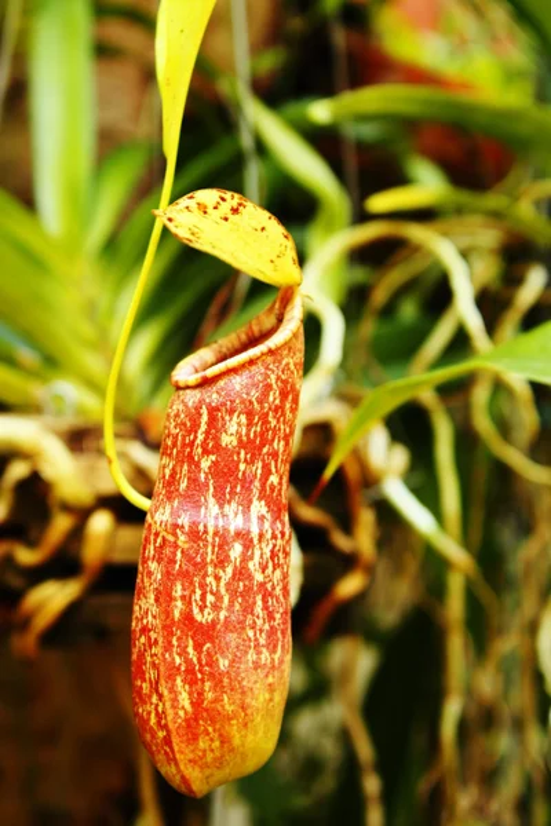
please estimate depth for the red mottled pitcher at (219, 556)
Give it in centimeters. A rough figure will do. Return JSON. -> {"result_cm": 30}
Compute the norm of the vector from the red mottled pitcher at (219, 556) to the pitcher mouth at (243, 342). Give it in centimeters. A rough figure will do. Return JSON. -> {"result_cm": 7}
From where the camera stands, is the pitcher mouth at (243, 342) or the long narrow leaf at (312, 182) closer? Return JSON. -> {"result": "pitcher mouth"}
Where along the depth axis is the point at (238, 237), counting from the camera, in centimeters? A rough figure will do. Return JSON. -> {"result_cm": 30}
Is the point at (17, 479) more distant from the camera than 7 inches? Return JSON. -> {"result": true}
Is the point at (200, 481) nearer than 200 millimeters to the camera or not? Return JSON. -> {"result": false}
